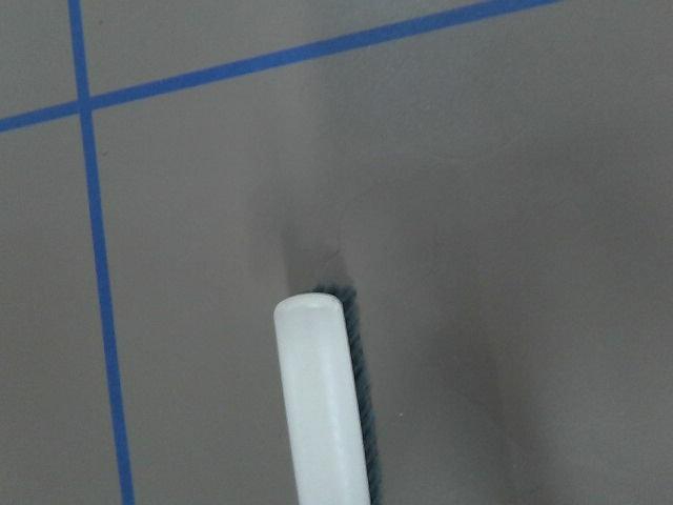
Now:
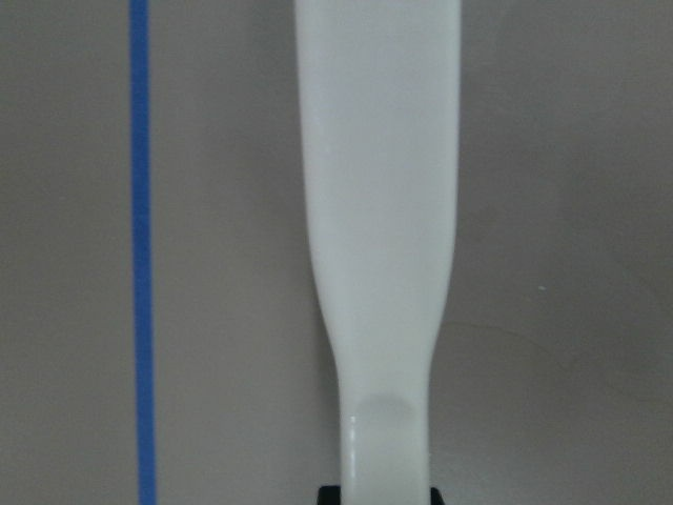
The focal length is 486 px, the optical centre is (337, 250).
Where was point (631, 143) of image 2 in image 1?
[423, 293]
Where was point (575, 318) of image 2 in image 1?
[409, 429]
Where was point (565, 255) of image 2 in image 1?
[392, 382]
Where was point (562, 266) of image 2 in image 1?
[391, 391]
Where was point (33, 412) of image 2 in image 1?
out of view
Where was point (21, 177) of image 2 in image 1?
[14, 364]
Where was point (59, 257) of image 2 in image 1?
[44, 419]
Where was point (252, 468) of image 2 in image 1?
out of view
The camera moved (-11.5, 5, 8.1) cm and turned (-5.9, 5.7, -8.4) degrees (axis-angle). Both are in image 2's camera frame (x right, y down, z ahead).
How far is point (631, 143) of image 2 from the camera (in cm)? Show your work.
Match in image 1: (423, 293)
Lens distortion: small
Corrected for the turn = (423, 293) rotated by (5.9, -5.7, 8.4) degrees = (370, 251)
Parallax in x = 370 - 631 = -261 px
Pixels from centre = 370 - 337 = 33 px
Depth = (focal length * move right - pixels from centre * move ahead) / parallax = (486 * (-11.5) - 33 * 8.1) / (-261) = (-5589 - 267.3) / (-261) = -5856.3 / (-261) = 22.4 cm
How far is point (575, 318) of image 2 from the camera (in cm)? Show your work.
Match in image 1: (409, 429)
Lens distortion: small
Corrected for the turn = (409, 429) rotated by (5.9, -5.7, 8.4) degrees = (337, 378)
Parallax in x = 337 - 575 = -238 px
Pixels from centre = 337 - 337 = 0 px
Depth = (focal length * move right - pixels from centre * move ahead) / parallax = (486 * (-11.5) - 0 * 8.1) / (-238) = (-5589 - 0) / (-238) = -5589 / (-238) = 23.5 cm
